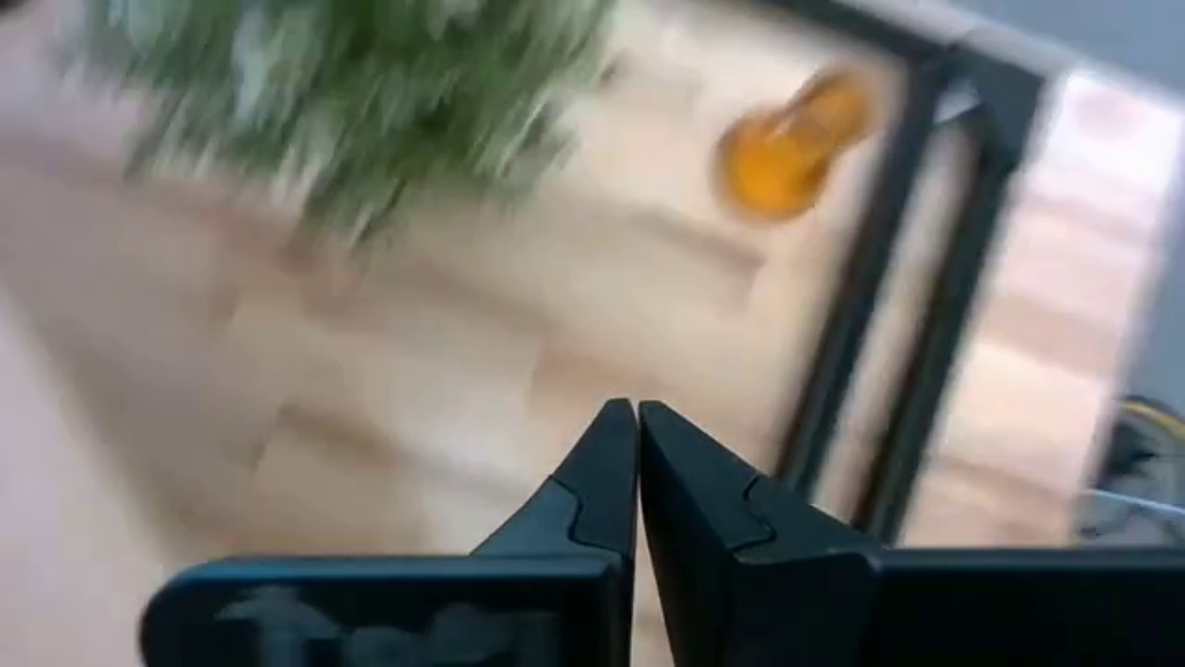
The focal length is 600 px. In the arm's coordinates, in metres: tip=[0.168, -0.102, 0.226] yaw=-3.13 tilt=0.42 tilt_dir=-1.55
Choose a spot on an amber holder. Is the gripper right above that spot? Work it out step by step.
Amber holder: at (793, 143)
Where the gripper would land: (612, 390)
Offset right in the image ≈ 0.106 m
Offset up in the image ≈ 0.144 m
Image right, in the arm's axes = (cos(yaw), sin(yaw)) = (cos(-3.13), sin(-3.13)) = (-1.000, -0.012)
Image up, in the arm's axes = (-sin(yaw), cos(yaw)) = (0.012, -1.000)
Move = offset right · image right + offset up · image up = 0.106 · (-1.000, -0.012) + 0.144 · (0.012, -1.000) = (-0.104, -0.145) m
New position = tip + move = (0.168, -0.102) + (-0.104, -0.145) = (0.064, -0.247) m
Distance to move = √((-0.104)² + (-0.145)²) = 0.178 m
Lined up (within 0.02 m)? 0.178 ≥ 0.02, so no
